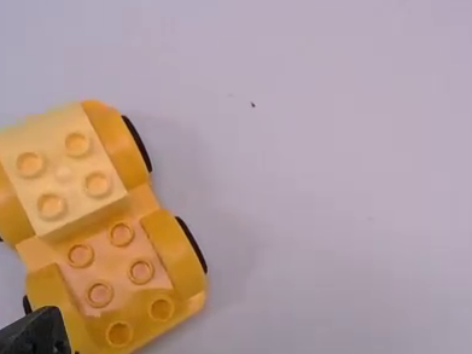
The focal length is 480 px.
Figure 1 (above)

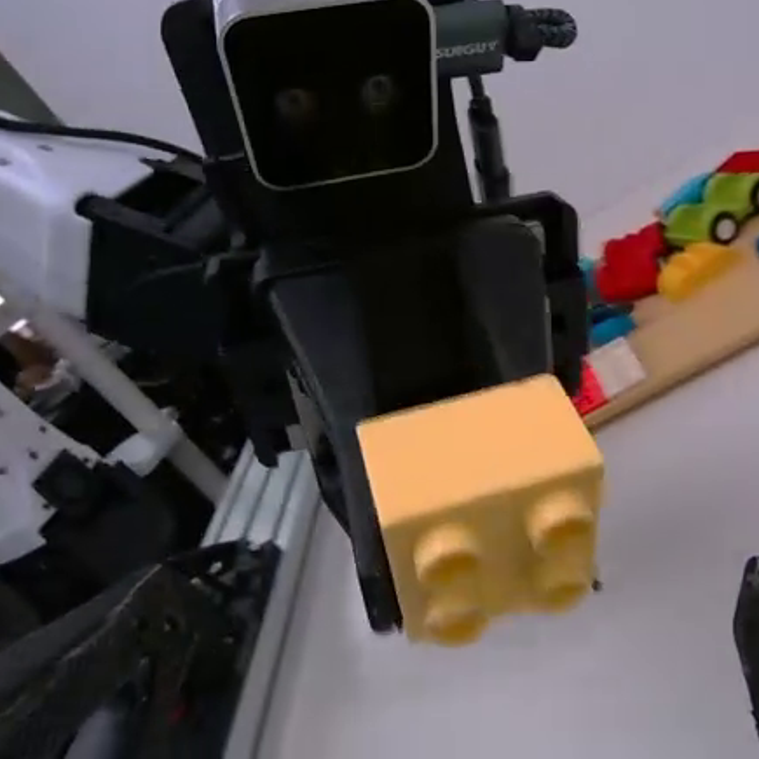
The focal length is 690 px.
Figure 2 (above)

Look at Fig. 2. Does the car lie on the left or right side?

right

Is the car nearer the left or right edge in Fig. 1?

left

